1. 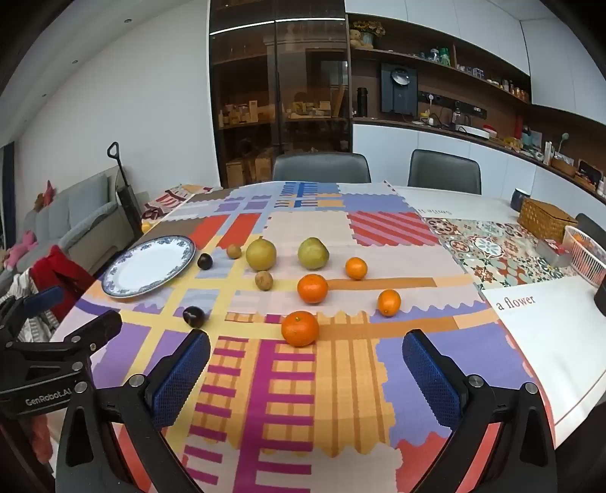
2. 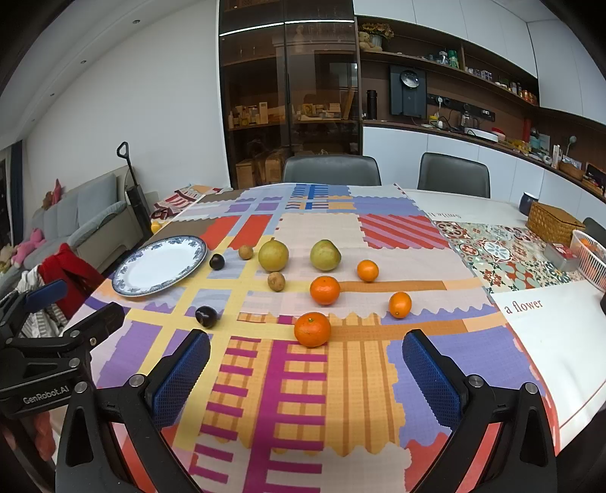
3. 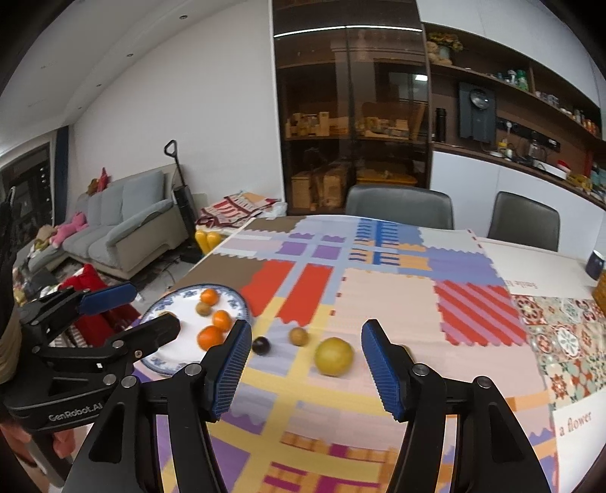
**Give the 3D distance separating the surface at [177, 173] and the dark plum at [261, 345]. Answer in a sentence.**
The straight-line distance between the surface at [177, 173] and the dark plum at [261, 345] is 203.2 cm.

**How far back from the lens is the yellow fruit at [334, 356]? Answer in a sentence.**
From where the picture was taken, the yellow fruit at [334, 356] is about 26.2 cm away.

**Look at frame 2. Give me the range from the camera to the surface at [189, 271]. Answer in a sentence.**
The z-distance from the camera to the surface at [189, 271] is 36.7 cm.

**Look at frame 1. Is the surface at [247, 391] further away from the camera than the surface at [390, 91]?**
No

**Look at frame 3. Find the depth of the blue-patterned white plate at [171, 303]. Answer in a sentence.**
The distance from the camera to the blue-patterned white plate at [171, 303] is 40.2 cm.

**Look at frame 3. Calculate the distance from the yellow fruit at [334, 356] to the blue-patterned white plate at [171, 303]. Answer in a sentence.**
The direct distance between the yellow fruit at [334, 356] and the blue-patterned white plate at [171, 303] works out to 33.4 cm.

